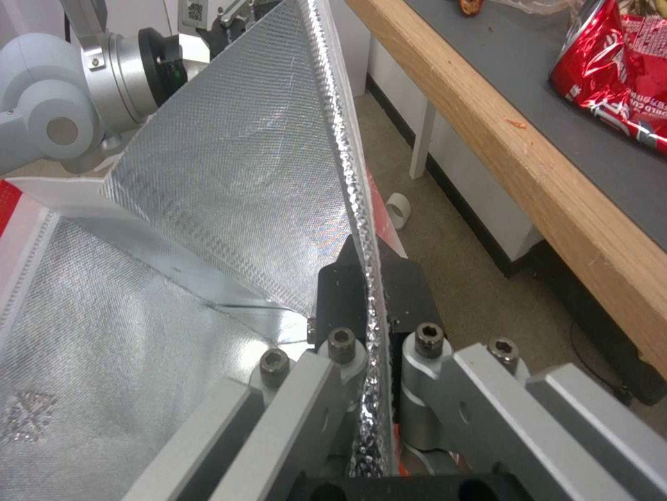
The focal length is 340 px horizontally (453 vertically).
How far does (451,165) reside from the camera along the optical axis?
4.318 ft

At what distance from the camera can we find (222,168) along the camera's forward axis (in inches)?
7.27

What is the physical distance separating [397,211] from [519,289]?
47.6cm

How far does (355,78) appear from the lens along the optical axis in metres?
1.524

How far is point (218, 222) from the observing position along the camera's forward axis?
0.651 ft

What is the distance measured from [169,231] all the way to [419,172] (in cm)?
132.3

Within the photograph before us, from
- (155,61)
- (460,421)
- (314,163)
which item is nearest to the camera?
(460,421)

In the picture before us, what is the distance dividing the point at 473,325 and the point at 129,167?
110.2 cm

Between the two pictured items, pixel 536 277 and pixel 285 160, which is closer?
pixel 285 160

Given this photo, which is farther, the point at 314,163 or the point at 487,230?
the point at 487,230

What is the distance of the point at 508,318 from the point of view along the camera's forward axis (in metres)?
1.121

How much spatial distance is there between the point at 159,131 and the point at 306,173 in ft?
0.261

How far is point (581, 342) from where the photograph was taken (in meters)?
1.088

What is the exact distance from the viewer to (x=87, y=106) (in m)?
0.372

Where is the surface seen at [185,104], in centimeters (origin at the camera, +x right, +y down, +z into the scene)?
(-7.5, -5.7, 17.3)

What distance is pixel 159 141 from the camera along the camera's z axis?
0.180 meters

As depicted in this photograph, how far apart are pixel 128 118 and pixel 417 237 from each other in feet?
3.403

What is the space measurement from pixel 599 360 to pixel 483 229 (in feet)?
1.522

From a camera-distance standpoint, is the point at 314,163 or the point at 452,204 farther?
the point at 452,204

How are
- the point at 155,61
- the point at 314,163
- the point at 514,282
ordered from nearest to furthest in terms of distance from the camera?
the point at 314,163 → the point at 155,61 → the point at 514,282

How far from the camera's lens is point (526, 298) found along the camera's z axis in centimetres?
115.9

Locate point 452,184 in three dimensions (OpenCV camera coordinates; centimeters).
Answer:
(47.3, -20.2, 133.7)

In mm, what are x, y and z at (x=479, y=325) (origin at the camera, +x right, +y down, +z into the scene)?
(480, 179, 1104)
